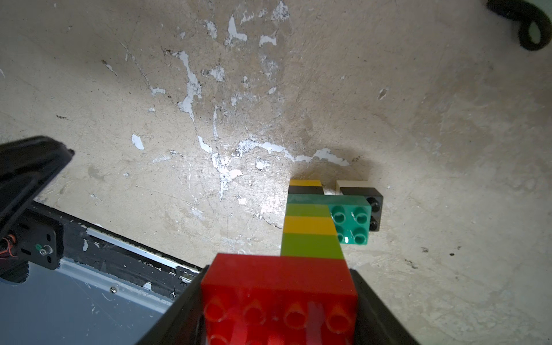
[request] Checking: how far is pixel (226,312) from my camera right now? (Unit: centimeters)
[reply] About 6.9 centimeters.
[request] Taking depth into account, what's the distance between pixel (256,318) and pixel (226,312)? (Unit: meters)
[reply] About 0.011 meters.
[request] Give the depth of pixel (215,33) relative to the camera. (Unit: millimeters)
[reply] About 178 millimeters.
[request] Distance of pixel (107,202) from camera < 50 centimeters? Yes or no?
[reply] Yes.
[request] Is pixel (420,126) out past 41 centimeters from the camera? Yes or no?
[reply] No.
